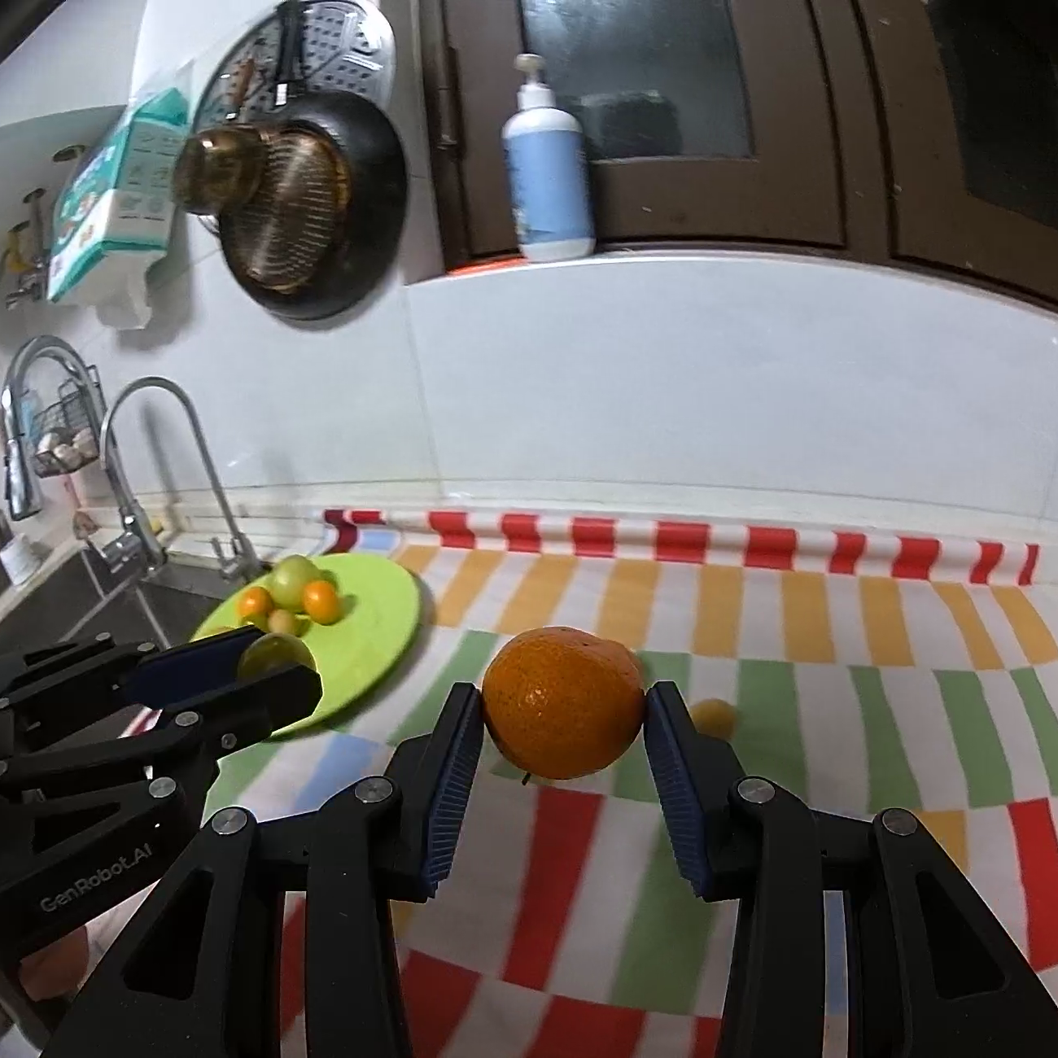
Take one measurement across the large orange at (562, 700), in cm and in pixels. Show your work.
Physical size ~ 3.7 cm
Edges: (557, 627), (569, 778)
Size in the image = sqrt((569 - 557)**2 + (778 - 627)**2) = 151 px
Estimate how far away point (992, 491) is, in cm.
31.8
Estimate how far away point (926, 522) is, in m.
0.35
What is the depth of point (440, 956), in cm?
17.1
